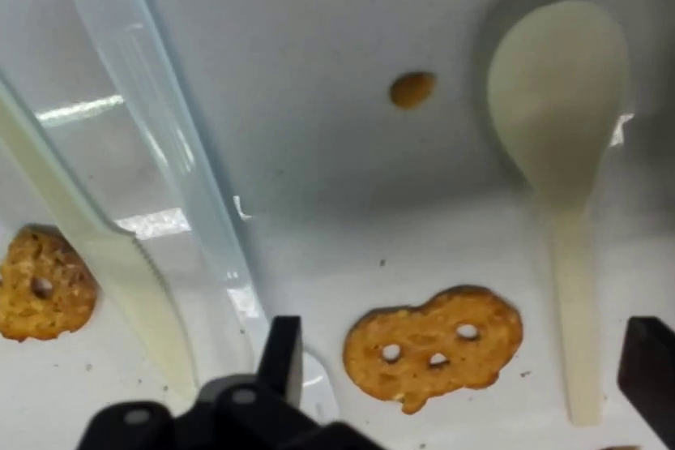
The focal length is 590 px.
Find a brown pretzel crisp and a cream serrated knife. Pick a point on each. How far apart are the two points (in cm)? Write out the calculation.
Brown pretzel crisp: at (424, 341), depth ≈ 20.2 cm
Cream serrated knife: at (138, 283), depth ≈ 18.9 cm
Offset across the image ≈ 9.5 cm
Depth offset = 20.2 − 18.9 = 1.3 cm
Distance = √(offset across the image² + depth offset²) = √(9.5² + 1.3²) = 9.6 cm
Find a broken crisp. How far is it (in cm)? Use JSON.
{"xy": [58, 306], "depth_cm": 18.8}
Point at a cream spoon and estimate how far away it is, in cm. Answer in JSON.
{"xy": [557, 93], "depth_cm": 16.7}
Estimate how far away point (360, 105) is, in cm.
16.8
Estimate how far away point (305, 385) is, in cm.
20.6
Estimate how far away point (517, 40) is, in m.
0.160
